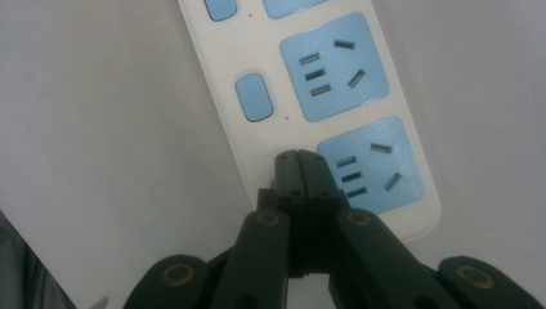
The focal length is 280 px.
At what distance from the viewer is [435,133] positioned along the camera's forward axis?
5.29 inches

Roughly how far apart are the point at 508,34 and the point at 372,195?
0.104 metres

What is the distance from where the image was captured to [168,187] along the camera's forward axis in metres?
0.141

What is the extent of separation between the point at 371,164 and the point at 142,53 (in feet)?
0.394

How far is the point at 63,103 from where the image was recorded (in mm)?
141

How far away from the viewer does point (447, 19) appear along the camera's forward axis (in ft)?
0.430

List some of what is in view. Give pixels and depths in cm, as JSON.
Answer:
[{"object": "blue switch button", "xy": [253, 98], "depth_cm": 10.9}]

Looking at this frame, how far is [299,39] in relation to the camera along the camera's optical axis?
0.107m

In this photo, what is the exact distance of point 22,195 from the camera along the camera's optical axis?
14.5 cm

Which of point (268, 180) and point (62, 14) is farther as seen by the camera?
point (62, 14)

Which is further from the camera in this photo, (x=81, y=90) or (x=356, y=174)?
(x=81, y=90)

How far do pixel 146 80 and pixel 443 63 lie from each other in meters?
0.145

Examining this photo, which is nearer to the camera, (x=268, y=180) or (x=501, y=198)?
(x=268, y=180)

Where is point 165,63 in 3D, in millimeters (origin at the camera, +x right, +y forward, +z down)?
(-53, 138, -45)

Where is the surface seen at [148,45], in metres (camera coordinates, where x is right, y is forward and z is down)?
(-0.061, 0.138, -0.054)

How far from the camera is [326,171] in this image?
3.27 inches

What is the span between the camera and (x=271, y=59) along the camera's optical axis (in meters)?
0.108

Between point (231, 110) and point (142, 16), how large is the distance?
7.5 centimetres
